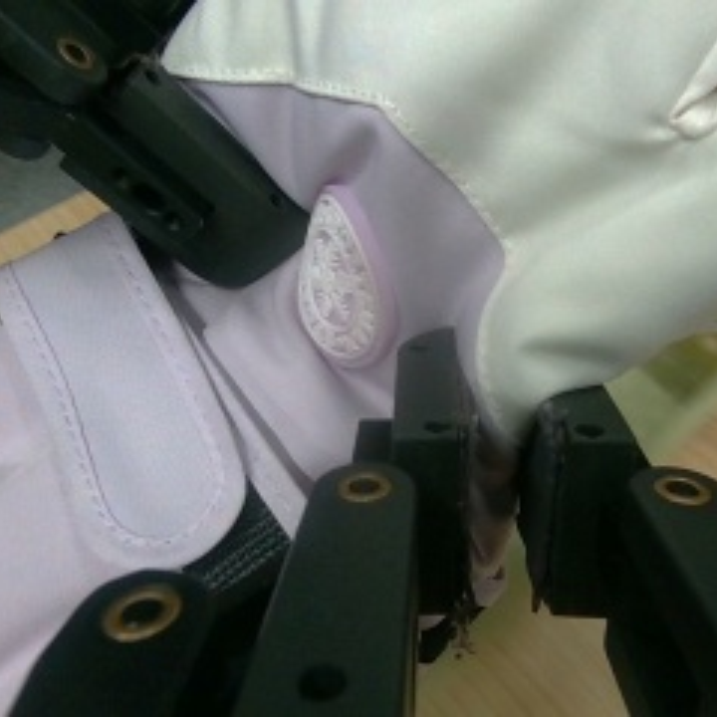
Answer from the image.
Operator: What's the camera depth reading for the embossed oval badge, in meters?
Robot: 0.105 m.
